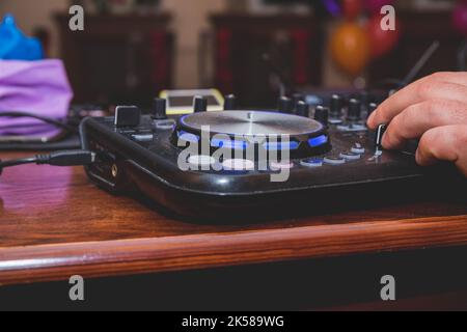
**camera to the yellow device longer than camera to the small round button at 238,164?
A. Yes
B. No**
A

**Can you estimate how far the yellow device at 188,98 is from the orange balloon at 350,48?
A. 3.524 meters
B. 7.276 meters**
A

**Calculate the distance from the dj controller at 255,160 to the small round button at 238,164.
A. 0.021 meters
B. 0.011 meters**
A

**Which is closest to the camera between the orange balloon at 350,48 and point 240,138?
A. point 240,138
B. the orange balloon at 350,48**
A

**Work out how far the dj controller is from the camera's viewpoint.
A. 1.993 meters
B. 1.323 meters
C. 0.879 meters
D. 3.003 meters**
C

